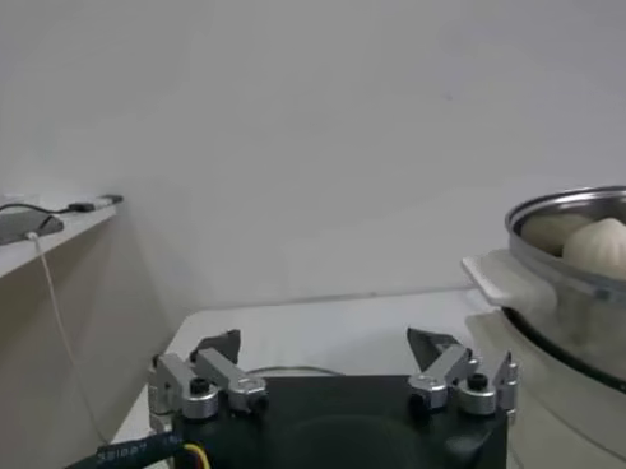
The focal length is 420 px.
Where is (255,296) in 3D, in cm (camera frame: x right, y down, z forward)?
(-10.5, 11.3, 76.0)

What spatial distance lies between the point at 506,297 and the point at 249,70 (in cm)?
51.5

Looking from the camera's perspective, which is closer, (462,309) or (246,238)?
(462,309)

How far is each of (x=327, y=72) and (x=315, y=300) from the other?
1.262 feet

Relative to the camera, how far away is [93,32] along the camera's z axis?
25.10 inches

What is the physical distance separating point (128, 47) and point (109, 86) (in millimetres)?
68

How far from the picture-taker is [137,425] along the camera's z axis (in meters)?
0.48

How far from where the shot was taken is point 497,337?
35.7 centimetres

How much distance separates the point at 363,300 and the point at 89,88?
57.3 centimetres

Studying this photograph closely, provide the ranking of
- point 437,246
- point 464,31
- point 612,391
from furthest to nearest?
1. point 437,246
2. point 464,31
3. point 612,391

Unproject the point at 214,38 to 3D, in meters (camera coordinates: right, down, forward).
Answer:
(-0.150, -0.298, 0.635)

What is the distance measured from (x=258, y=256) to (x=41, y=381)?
526mm

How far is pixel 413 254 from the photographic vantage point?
73.0 cm

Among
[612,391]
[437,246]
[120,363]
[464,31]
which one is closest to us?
[612,391]

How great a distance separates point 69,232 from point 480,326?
1.741 ft

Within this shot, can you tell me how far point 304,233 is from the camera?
2.375 feet

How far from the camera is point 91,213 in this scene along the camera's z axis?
634 millimetres

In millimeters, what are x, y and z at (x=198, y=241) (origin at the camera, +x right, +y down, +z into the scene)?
(-203, 13, 734)

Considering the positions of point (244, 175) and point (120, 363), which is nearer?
point (244, 175)

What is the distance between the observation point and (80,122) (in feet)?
2.23

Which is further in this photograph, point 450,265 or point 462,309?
point 450,265

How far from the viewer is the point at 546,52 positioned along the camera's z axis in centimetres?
63.0

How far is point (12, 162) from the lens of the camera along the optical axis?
2.306 ft
